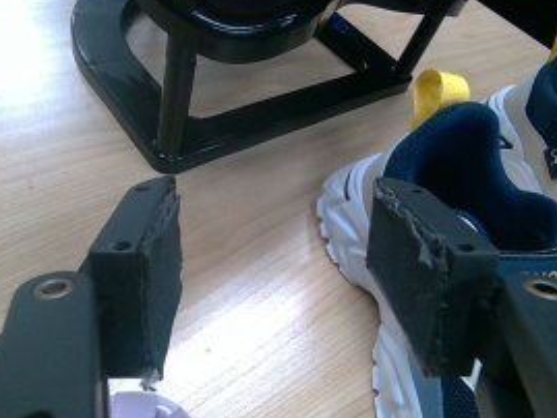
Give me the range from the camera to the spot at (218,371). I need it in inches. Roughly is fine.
8 inches
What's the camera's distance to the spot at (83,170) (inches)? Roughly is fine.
10 inches
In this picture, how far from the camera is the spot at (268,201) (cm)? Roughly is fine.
29 centimeters
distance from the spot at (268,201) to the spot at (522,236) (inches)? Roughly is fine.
6 inches
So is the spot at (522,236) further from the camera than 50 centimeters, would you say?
no
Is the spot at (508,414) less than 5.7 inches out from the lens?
yes
